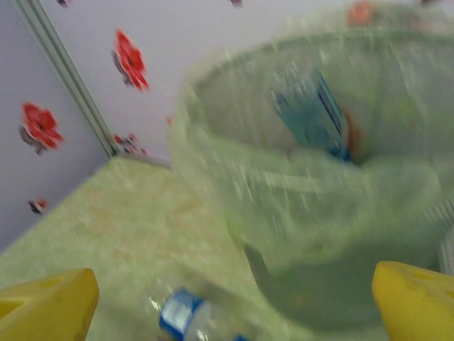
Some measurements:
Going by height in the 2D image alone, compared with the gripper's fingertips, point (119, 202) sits higher.
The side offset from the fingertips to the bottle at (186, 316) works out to 5 cm to the left.
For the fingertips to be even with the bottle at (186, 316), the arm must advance 16 cm.
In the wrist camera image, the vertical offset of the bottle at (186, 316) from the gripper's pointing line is 23 cm down.
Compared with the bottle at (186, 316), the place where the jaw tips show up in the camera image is higher.
